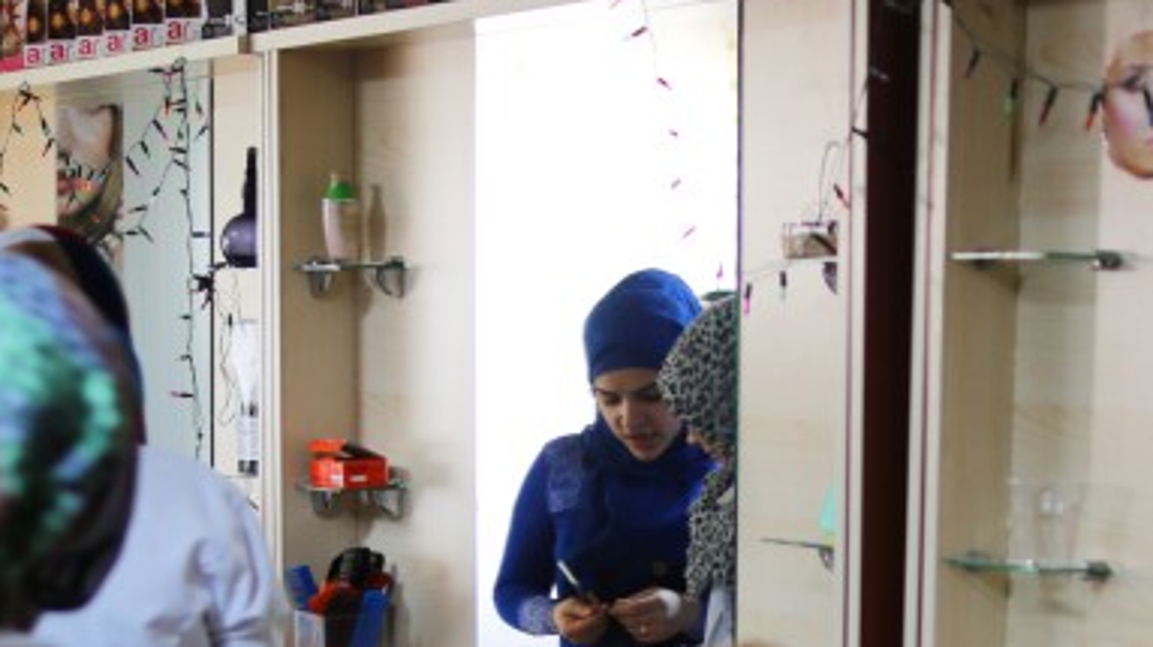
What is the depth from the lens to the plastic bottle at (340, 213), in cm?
376.0
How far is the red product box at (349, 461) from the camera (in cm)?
380.7
